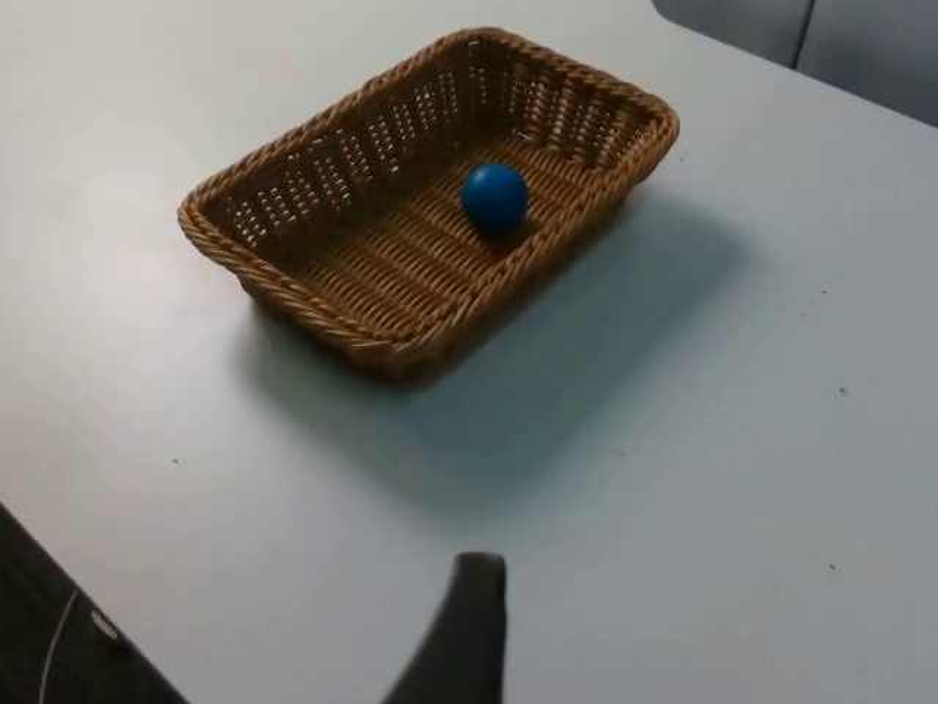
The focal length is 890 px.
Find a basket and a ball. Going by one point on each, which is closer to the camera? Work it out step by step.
Basket: at (427, 192), depth ≈ 63.1 cm
Ball: at (494, 198), depth ≈ 57.3 cm
Compare the depths: 57.3 < 63.1
Answer: ball
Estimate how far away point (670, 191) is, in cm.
65.2
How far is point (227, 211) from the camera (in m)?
0.554
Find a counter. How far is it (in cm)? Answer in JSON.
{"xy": [704, 442], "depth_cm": 50.3}
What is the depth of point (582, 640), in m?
0.424
